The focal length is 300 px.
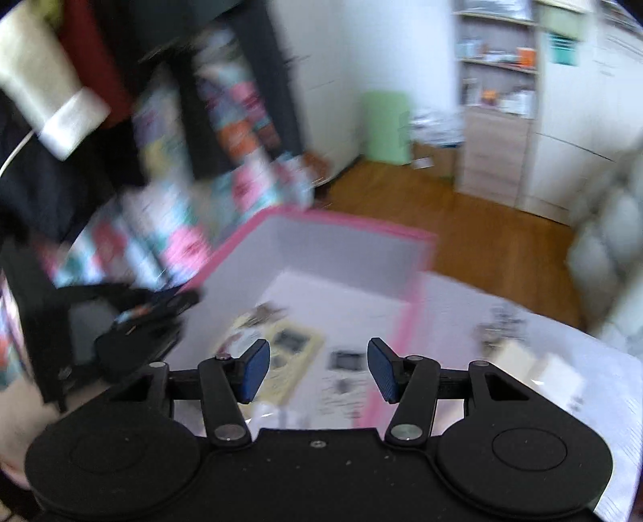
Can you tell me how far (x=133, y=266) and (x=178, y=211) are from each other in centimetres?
22.7

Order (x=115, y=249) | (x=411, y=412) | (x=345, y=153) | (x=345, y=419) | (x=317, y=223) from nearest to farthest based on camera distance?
1. (x=411, y=412)
2. (x=345, y=419)
3. (x=317, y=223)
4. (x=115, y=249)
5. (x=345, y=153)

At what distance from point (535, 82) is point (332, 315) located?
1753 mm

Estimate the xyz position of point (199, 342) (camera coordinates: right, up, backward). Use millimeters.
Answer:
(-133, -72, -309)

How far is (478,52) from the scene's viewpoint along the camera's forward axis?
1186mm

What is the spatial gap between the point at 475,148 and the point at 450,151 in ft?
0.746

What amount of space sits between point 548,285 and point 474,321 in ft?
4.273

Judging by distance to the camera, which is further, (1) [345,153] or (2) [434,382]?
(1) [345,153]

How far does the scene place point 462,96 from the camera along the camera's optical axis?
4.677ft

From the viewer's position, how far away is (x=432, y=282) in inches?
14.80

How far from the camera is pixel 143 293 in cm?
23.2

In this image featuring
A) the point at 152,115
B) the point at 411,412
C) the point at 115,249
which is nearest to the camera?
the point at 411,412

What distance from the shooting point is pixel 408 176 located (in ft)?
6.738

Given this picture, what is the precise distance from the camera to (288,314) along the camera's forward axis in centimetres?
37.3

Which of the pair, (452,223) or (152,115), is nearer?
(152,115)

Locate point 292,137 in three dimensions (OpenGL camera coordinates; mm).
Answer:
(-82, 434, -850)

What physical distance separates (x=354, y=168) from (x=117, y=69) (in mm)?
2005

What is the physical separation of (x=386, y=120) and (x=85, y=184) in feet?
7.116

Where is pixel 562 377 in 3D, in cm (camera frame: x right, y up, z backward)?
(25.8, -10.6, -22.5)

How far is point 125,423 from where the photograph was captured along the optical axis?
0.052 m

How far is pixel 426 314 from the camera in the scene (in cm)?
34.2

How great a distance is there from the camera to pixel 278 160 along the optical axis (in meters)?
1.094

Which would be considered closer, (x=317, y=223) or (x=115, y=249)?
(x=317, y=223)
